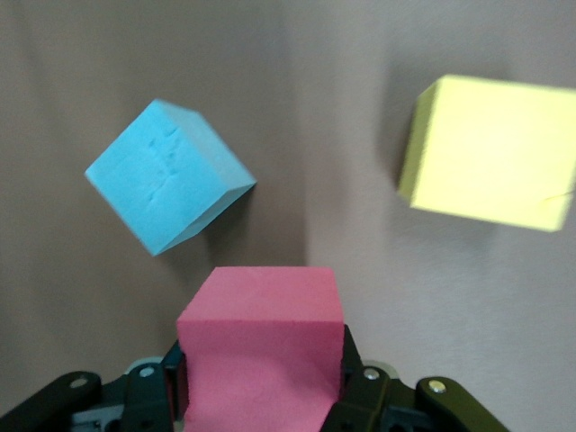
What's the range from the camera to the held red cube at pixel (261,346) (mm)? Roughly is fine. The scene depth at the held red cube at pixel (261,346) is 121 mm.
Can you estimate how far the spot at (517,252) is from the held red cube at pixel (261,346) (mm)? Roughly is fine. The direct distance between the held red cube at pixel (261,346) and the spot at (517,252) works out to 178 mm.
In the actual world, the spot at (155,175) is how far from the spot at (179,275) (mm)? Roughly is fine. From the spot at (155,175) to the spot at (179,275) it is 99 mm.
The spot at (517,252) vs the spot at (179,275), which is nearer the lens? Checking the spot at (517,252) against the spot at (179,275), the one with less depth is the spot at (517,252).
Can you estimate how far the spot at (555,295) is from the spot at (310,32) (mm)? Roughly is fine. The distance of the spot at (310,32) from the spot at (555,295) is about 222 mm.
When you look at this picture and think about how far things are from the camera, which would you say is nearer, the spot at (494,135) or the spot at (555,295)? In this photo, of the spot at (494,135) and the spot at (555,295), the one closer to the camera is the spot at (494,135).
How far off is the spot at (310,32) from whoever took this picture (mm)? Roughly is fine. The range from the camera to the spot at (310,32) is 213 mm.
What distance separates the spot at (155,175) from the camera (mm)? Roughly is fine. Along the camera's viewing axis, the spot at (155,175) is 186 mm out.
